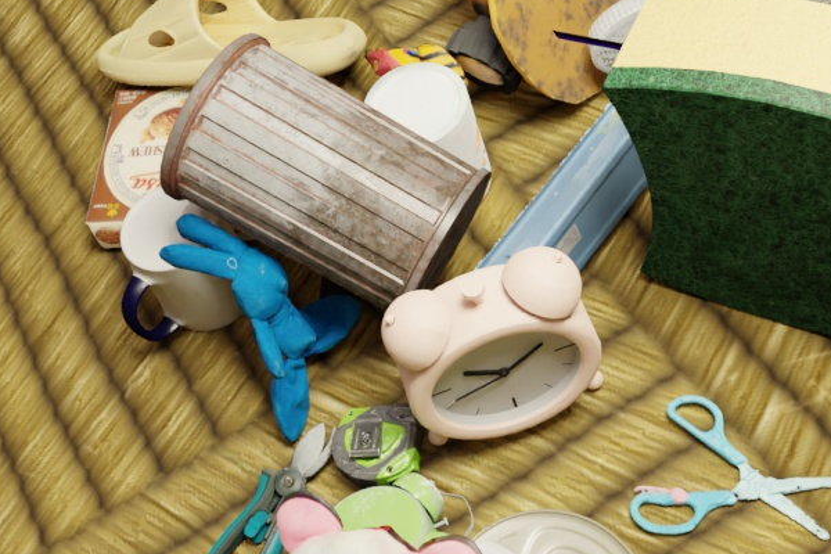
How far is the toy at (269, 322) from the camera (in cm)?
91.6
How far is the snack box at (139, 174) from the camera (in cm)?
107.7
